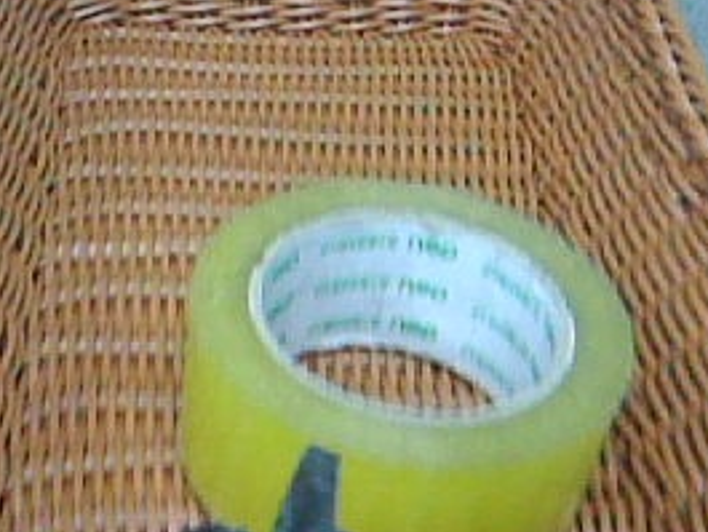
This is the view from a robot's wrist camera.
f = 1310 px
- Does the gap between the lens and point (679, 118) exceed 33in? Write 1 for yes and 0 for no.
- 0
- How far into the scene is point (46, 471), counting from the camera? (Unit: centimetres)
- 33.8cm
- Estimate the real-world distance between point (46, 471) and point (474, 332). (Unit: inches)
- 4.8in
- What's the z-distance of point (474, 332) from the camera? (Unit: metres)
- 0.363m
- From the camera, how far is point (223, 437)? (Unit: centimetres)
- 30.3cm
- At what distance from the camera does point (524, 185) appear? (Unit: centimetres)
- 46.3cm
